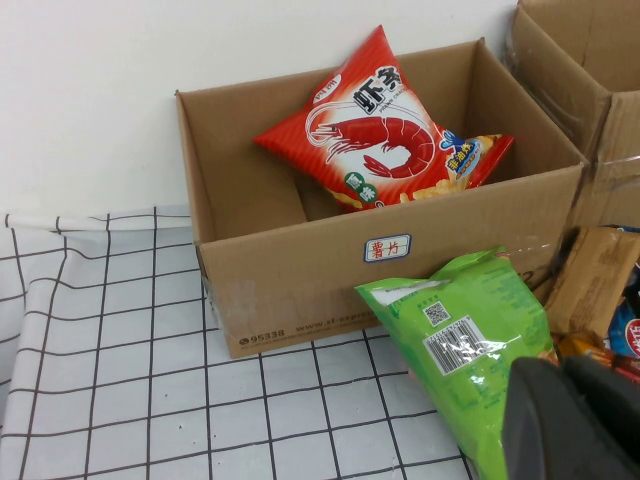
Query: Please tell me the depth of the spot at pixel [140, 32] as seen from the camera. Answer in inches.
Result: Roughly 21.4 in.
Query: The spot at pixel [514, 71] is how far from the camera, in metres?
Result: Roughly 0.618 m.
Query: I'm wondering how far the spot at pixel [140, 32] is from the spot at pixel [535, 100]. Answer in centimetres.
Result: Roughly 36.9 cm.
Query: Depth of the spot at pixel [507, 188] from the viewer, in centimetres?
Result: Roughly 46.2 cm.
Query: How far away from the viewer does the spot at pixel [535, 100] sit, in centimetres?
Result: Roughly 57.4 cm.
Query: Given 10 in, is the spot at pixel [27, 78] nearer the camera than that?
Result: No.
